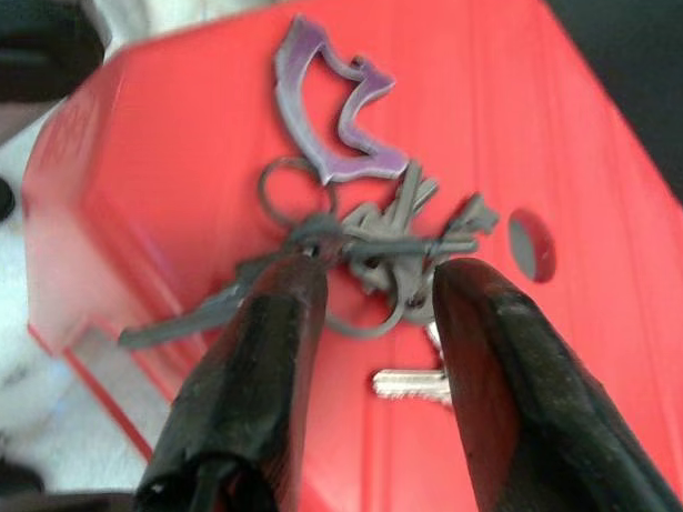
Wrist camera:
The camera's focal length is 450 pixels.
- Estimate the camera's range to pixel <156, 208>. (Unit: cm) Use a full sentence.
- Along the camera's viewing axis, pixel <156, 208> is 11.4 centimeters out.
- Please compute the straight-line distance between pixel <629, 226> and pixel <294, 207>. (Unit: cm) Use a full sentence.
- The estimated distance from pixel <294, 207> to pixel <629, 226> is 17.4 centimeters.
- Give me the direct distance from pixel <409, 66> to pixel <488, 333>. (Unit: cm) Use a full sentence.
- Pixel <409, 66> and pixel <488, 333> are 12.9 centimeters apart.
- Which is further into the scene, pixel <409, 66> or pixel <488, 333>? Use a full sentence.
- Comparing pixel <409, 66> with pixel <488, 333>, the object at greater depth is pixel <409, 66>.
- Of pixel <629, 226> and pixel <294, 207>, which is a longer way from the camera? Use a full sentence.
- In this photo, of pixel <629, 226> and pixel <294, 207>, the more distant one is pixel <629, 226>.
